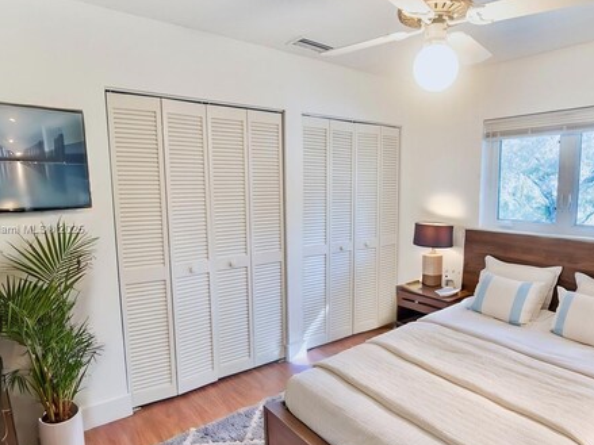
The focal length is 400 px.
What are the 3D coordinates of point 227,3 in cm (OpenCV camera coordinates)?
(-37, -120, 230)

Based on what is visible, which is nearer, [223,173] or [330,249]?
[223,173]

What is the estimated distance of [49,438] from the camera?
2278 mm

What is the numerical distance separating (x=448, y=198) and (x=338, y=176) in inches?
42.4

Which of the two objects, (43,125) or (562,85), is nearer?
(43,125)

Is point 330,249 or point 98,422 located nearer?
point 98,422

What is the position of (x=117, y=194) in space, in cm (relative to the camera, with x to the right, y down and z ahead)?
(-107, -17, 259)

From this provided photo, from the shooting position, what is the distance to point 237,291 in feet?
10.2

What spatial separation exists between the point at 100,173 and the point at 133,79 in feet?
1.96

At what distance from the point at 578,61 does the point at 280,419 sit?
3070mm

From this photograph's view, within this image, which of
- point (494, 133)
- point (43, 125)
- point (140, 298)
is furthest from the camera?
point (494, 133)

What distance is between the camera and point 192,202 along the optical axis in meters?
2.85

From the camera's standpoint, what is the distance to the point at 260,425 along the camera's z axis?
8.31ft

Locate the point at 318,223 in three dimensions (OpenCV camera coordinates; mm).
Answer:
(199, 14, 3435)

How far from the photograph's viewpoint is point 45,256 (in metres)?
2.30

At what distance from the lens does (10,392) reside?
7.75 feet

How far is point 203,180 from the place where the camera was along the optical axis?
2.88 meters

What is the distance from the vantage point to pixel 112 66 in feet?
8.22

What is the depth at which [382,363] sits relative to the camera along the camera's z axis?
2075 millimetres

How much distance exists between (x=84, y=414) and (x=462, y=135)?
3.49 metres

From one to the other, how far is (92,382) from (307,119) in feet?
7.69

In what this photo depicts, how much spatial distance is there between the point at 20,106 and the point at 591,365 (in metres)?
3.24

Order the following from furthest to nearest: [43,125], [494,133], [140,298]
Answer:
[494,133] > [140,298] > [43,125]
